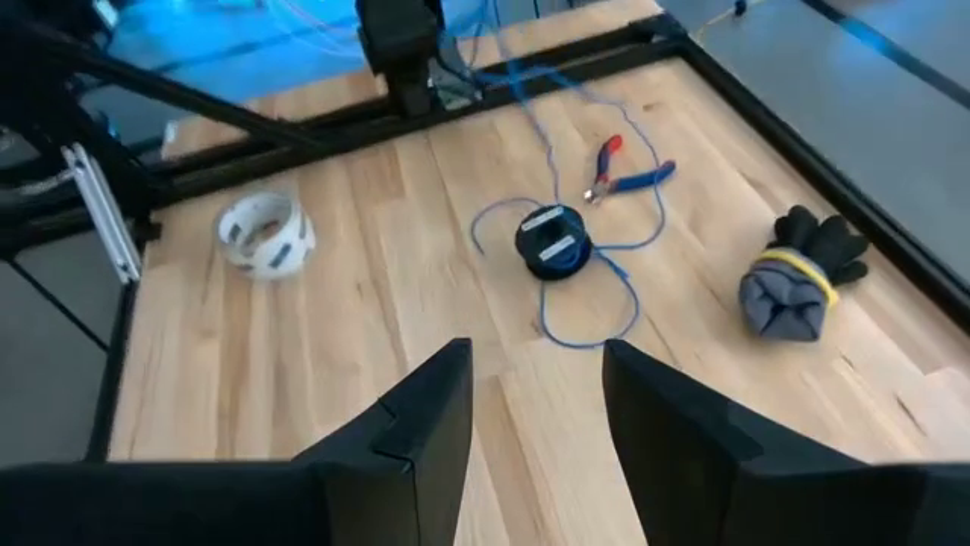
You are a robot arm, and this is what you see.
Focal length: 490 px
> Is the glove at (807,264) within a radius of 23 centimeters around the gripper fingertips?
(A) Yes (B) No
B
> how far forward must the claw go to be level with the small round dark spool at (534,240)
(A) 34.1 centimeters (B) 17.0 centimeters
A
